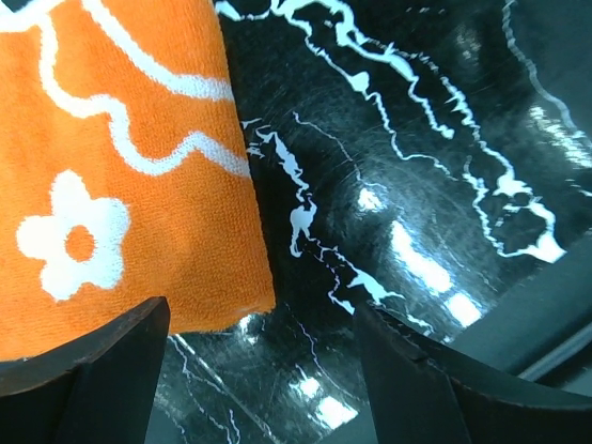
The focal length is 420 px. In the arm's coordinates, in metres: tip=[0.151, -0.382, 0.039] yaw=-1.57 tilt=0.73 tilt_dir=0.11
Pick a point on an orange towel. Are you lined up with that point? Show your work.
Orange towel: at (88, 187)
Spot straight below the gripper: (265, 305)
Error right in the picture ≈ -0.069 m
Error up in the picture ≈ 0.045 m
Picture right, in the arm's axes = (cos(yaw), sin(yaw)) = (cos(-1.57), sin(-1.57)) = (0.001, -1.000)
Picture up, in the arm's axes = (-sin(yaw), cos(yaw)) = (1.000, 0.001)
Move = error right × picture right + error up × picture up = -0.069 × (0.001, -1.000) + 0.045 × (1.000, 0.001) = (0.045, 0.069) m
Target = tip + move = (0.151, -0.382) + (0.045, 0.069) = (0.196, -0.313) m
Distance to move = √(0.045² + 0.069²) = 0.082 m
Lined up (within 0.02 m)? 0.082 ≥ 0.02, so no
